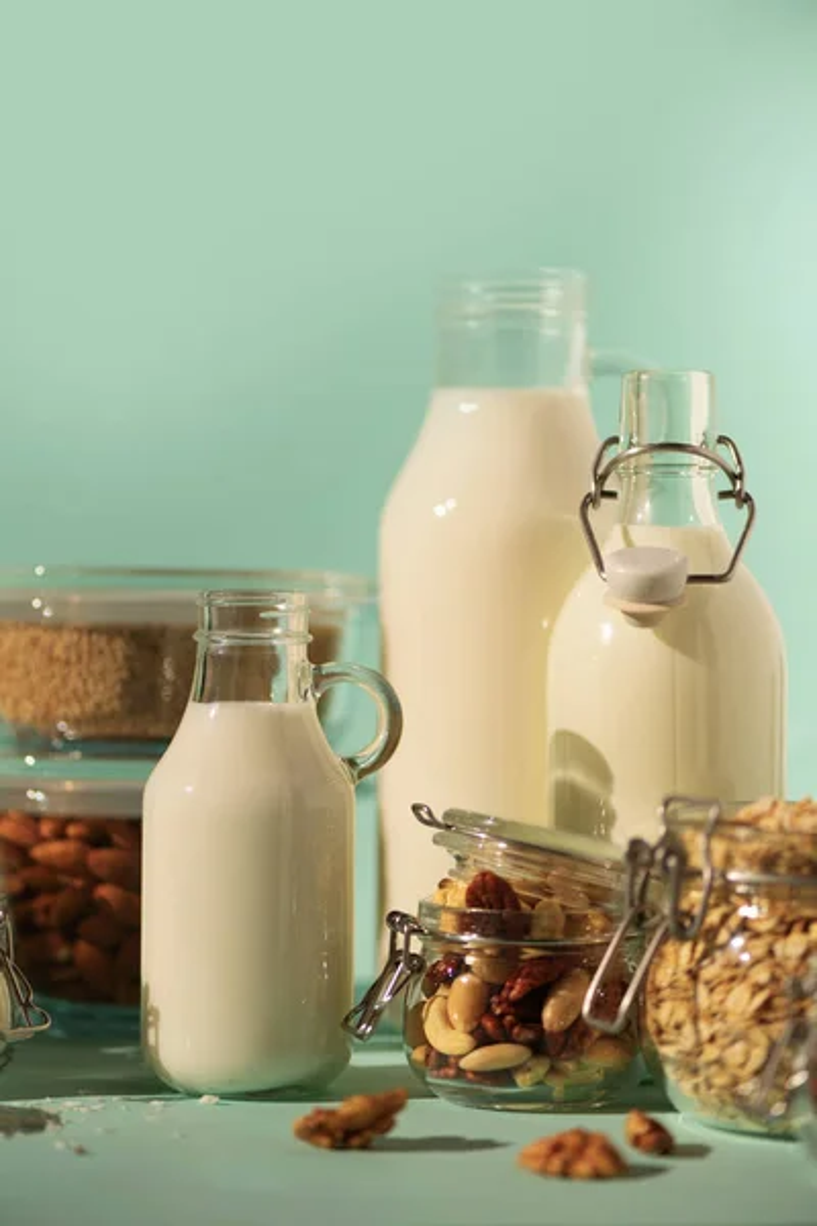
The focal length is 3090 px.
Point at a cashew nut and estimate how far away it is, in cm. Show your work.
Location: (495, 1057)
Edge pixels: (460, 1065), (530, 1051)
Apparent size = √((530 − 460)² + (1065 − 1051)²) = 71 px
Actual size ≈ 2.0 cm
Depth = focal length × actual size / apparent size = 3090 × 2.0 / 71 = 87.0 cm
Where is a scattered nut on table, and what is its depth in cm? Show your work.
Location: (352, 1120)
Edge pixels: (297, 1137), (405, 1104)
Apparent size = √((405 − 297)² + (1137 − 1104)²) = 113 px
Actual size ≈ 3.1 cm
Depth = focal length × actual size / apparent size = 3090 × 3.1 / 113 = 84.8 cm
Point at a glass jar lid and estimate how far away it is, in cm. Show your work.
Location: (530, 855)
Edge pixels: (417, 820), (623, 881)
Apparent size = √((623 − 417)² + (881 − 820)²) = 215 px
Actual size ≈ 6.2 cm
Depth = focal length × actual size / apparent size = 3090 × 6.2 / 215 = 89.1 cm
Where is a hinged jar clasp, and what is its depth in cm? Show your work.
Location: (640, 914)
Edge pixels: (601, 1030), (701, 802)
Apparent size = √((701 − 601)² + (1030 − 802)²) = 249 px
Actual size ≈ 6.9 cm
Depth = focal length × actual size / apparent size = 3090 × 6.9 / 249 = 85.6 cm
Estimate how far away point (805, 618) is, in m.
1.244
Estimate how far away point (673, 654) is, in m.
0.934
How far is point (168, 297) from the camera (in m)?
1.232
